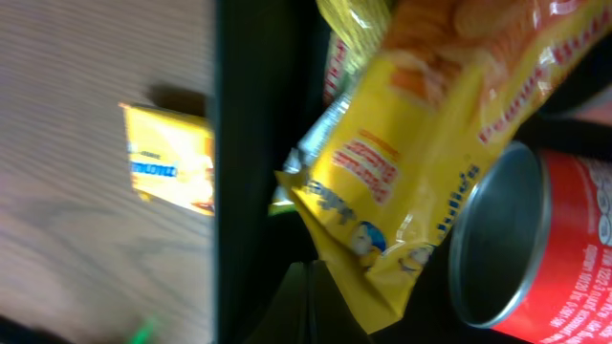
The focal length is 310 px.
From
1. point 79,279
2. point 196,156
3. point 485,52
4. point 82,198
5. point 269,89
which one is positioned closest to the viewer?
point 485,52

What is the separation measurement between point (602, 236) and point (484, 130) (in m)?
0.040

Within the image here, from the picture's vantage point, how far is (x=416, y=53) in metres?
0.081

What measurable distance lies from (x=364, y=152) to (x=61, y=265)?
11.93 inches

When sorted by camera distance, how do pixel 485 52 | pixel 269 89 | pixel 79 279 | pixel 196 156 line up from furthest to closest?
pixel 79 279 → pixel 196 156 → pixel 269 89 → pixel 485 52

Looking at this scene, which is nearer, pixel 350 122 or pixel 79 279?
pixel 350 122

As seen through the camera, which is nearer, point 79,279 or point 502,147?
point 502,147

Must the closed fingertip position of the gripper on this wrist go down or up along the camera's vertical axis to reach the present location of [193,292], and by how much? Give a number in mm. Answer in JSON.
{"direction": "down", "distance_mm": 58}

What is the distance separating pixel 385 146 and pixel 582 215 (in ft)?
0.178

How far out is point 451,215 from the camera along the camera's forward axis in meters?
0.085

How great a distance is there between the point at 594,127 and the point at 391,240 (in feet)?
0.344

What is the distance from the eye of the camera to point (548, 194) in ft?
0.274

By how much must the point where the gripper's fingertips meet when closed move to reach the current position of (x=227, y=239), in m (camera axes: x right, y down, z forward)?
(-0.025, -0.012, 0.008)

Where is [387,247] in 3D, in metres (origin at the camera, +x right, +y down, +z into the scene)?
(0.023, 0.021, 0.086)

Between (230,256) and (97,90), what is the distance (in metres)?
0.147

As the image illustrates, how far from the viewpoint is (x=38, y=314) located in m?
0.313

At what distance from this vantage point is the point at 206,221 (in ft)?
0.662

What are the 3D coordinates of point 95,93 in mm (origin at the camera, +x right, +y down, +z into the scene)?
(-126, -47, 186)

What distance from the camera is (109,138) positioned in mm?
197

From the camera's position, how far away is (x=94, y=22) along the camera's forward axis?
16.8cm

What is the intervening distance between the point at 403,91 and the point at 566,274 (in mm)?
64

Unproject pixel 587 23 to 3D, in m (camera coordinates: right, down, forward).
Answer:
(0.070, -0.036, 0.076)

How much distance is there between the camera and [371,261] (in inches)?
3.45

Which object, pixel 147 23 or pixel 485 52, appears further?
pixel 147 23

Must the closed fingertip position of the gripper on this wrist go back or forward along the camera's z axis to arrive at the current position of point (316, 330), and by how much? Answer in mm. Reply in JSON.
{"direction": "back", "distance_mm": 35}

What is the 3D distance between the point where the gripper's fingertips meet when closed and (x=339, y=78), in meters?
0.084

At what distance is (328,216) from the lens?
0.093 m
